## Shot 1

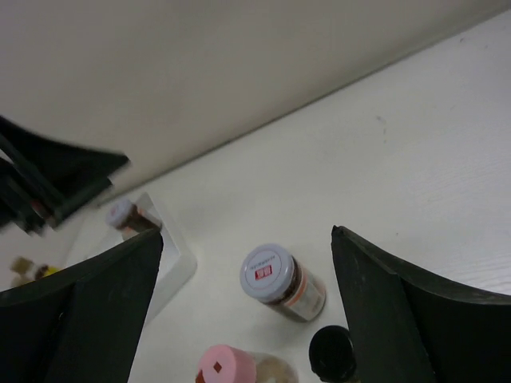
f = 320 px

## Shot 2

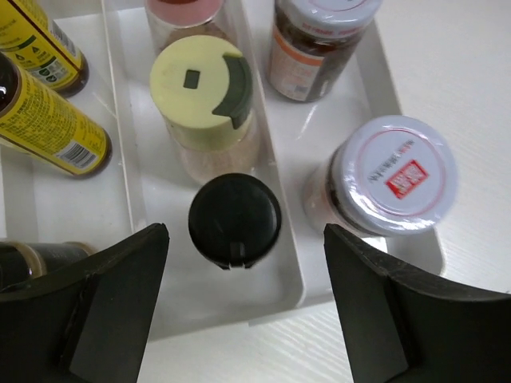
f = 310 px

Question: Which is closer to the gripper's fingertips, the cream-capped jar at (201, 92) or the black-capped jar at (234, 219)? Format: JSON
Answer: {"value": "black-capped jar"}

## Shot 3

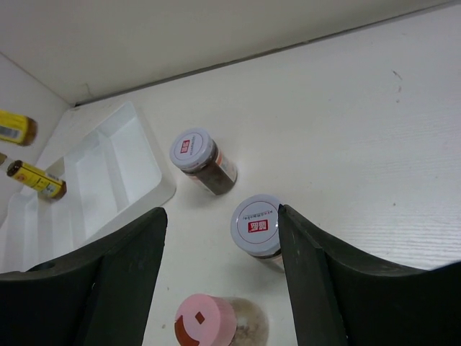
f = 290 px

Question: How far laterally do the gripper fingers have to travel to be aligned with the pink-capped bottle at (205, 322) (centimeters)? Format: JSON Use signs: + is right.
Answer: {"right_cm": -1.7}

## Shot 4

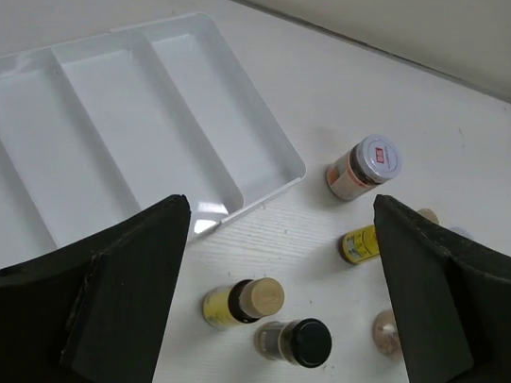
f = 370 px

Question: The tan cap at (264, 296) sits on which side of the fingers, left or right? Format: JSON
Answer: {"value": "left"}

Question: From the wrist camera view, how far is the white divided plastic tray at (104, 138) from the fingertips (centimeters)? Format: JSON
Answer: {"value_cm": 35.0}

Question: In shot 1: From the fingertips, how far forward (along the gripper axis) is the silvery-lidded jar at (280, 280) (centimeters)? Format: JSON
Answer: {"value_cm": 5.2}

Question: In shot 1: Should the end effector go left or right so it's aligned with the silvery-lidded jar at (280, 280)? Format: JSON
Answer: {"value": "right"}

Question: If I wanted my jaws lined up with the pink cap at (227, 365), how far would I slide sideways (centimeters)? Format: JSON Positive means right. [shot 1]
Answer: {"right_cm": -2.1}

